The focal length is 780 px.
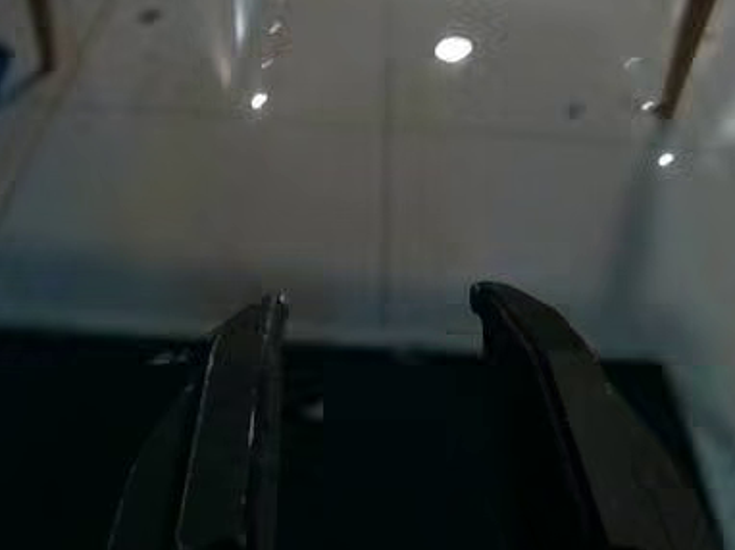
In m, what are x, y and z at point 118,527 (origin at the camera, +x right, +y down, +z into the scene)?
(-0.023, 0.023, 0.074)

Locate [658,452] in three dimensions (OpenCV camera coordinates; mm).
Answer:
(28, 17, 79)

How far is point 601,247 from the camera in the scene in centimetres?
109.2

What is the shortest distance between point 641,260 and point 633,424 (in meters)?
1.06

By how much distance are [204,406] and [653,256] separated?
3.552 ft

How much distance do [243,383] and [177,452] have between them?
0.01m

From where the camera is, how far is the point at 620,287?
1050mm

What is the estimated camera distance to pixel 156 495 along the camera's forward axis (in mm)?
75

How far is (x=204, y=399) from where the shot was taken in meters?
0.08

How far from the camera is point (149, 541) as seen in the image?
0.230ft

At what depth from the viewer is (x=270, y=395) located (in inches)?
3.39

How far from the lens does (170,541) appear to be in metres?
0.07

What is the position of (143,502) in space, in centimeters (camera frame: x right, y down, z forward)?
(-2.1, 2.1, 7.4)

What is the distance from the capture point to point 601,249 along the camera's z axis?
1.09m

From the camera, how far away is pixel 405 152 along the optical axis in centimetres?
118.9
